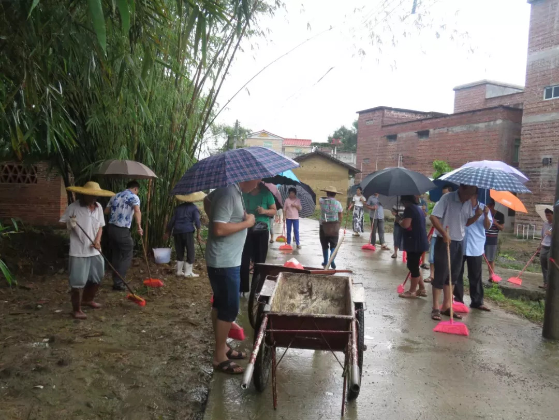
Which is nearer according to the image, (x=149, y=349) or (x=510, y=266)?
(x=149, y=349)

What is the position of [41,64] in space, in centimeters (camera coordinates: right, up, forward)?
(-184, 113, 347)

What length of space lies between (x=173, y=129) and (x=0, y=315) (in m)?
3.55

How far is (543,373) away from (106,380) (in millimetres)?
3629

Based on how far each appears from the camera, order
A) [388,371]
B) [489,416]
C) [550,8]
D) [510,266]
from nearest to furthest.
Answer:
1. [489,416]
2. [388,371]
3. [510,266]
4. [550,8]

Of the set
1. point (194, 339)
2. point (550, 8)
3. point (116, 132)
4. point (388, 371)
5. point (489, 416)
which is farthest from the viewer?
point (550, 8)

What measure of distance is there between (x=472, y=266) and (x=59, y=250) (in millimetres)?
6648

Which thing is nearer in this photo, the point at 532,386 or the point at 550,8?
the point at 532,386

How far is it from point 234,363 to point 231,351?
30 cm

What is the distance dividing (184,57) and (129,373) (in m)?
4.52

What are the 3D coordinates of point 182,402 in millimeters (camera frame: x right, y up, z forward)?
(-701, -1394, 3260)

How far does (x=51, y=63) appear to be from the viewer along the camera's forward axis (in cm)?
356

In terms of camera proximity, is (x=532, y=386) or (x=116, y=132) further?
(x=116, y=132)

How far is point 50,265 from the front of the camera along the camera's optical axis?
7.27m

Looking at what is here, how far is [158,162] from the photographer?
292 inches

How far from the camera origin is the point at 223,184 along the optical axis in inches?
125

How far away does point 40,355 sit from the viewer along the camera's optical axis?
3824 mm

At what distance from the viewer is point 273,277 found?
405cm

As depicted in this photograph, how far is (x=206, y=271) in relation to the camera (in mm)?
7844

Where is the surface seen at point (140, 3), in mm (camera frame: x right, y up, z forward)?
(-971, 1438, 3135)

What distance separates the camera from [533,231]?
58.7 ft

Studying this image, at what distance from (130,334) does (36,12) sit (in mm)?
3020

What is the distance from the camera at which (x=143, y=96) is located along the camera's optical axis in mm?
5809
